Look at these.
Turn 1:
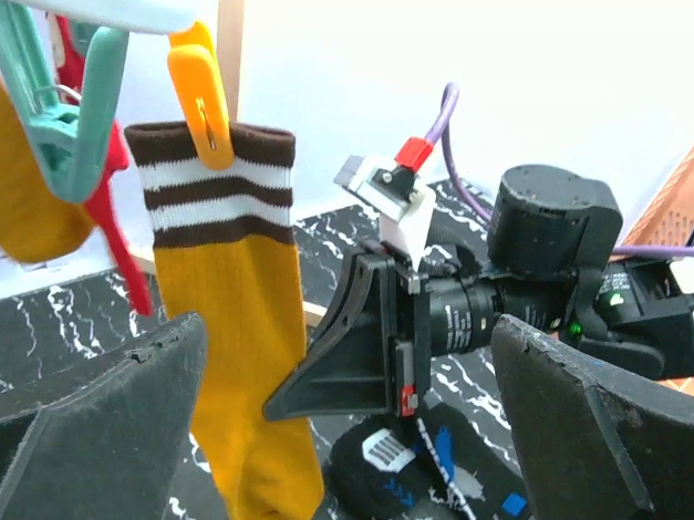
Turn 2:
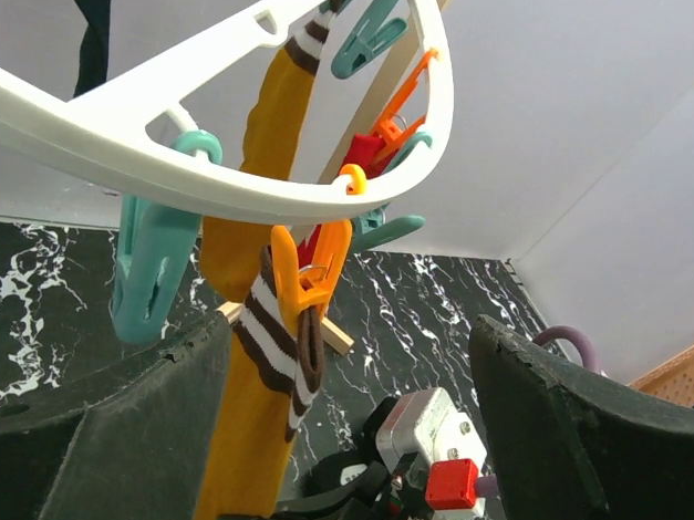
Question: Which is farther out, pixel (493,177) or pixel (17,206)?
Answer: pixel (493,177)

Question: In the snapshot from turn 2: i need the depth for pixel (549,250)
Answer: approximately 101.4 cm

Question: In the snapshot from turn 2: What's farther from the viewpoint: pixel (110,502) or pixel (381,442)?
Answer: pixel (381,442)

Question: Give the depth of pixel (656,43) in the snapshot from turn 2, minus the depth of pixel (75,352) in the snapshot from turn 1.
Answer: 23.2 cm

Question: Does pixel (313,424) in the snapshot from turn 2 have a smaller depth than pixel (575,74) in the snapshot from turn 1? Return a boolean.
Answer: true

